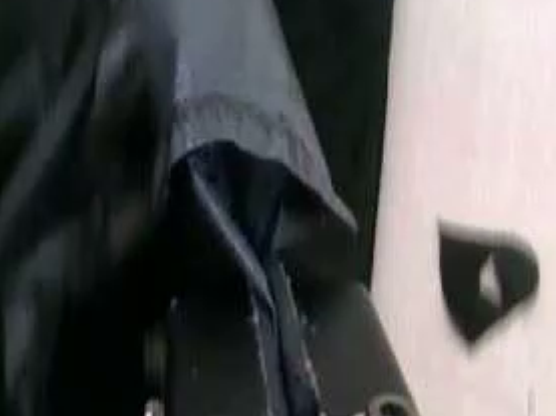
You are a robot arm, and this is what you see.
What is the direct line distance between the spot at [482, 338] and the spot at [398, 137]? Measure in inches. Round it. Answer in JSON. Answer: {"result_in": 4}
From where this photo was taken, how far away is the spot at [518, 268]? Measure in inches. Round it. Answer in JSON. Answer: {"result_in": 13}
I'd like to know which is nearer the camera: the spot at [482, 338] or the spot at [302, 308]. Answer in JSON. Answer: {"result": "spot at [302, 308]"}
Depth reading at the spot at [452, 33]? Measure in inches. Round it. Answer in JSON. Answer: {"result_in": 12}
What depth would a depth sensor at the camera report for the spot at [398, 137]? Measure in inches. Round it. Answer in JSON. Answer: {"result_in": 13}
Please tell me the depth of the spot at [476, 81] as seen from the camera. Measure in inches. Round it. Answer in JSON. Answer: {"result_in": 12}
